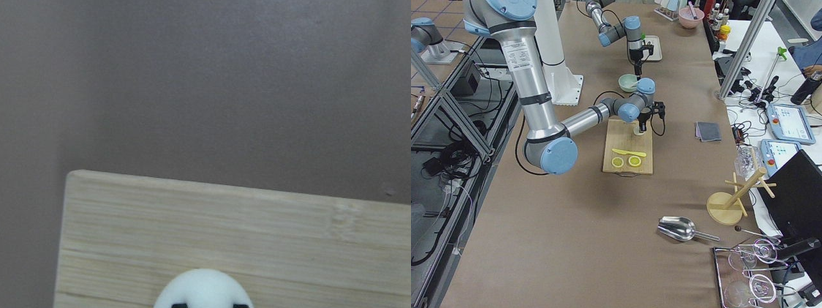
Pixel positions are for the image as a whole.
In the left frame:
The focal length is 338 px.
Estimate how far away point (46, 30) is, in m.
0.204
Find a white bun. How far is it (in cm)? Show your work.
Location: (205, 286)
Endpoints: (161, 291), (245, 291)
Apparent size = 245 - 161 = 84 px
Actual size: about 4.1 cm
Depth = focal length * actual size / apparent size = 338 * 4.1 / 84 = 16.5 cm
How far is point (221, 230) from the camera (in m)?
0.173
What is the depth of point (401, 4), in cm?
18.4
